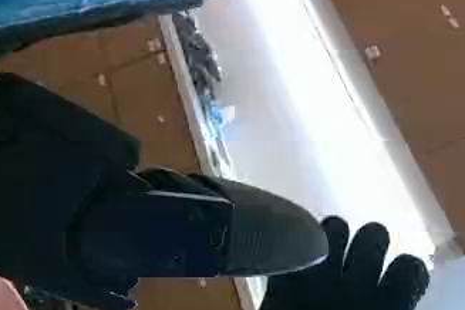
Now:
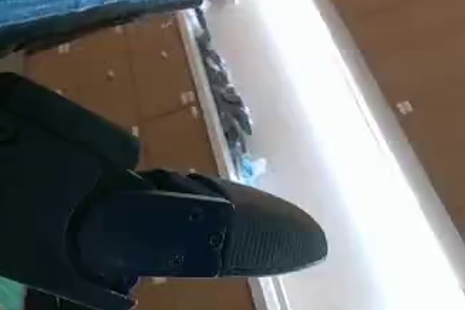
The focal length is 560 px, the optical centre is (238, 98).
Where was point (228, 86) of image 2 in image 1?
[195, 32]
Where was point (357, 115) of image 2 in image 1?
[326, 62]
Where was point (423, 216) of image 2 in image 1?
[390, 160]
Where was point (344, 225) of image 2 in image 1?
[314, 170]
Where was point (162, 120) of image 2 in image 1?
[129, 69]
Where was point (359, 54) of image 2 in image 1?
[328, 0]
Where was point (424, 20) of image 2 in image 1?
out of view
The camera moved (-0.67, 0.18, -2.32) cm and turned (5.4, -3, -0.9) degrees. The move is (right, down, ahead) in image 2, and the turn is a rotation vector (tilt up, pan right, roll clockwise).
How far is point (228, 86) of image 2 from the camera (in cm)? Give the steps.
In image 1: (195, 32)
Lens distortion: small
With the camera's turn undone = (195, 32) rotated by (-5.4, 3, 0.9) degrees = (225, 85)
Parallax in x = 225 - 228 = -3 px, too small to triangulate
Depth ~ 263.2 cm
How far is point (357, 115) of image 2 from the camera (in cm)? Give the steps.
In image 1: (326, 62)
Lens distortion: small
With the camera's turn undone = (326, 62) rotated by (-5.4, 3, 0.9) degrees = (356, 116)
Parallax in x = 356 - 357 = -1 px, too small to triangulate
Depth ~ 236.8 cm
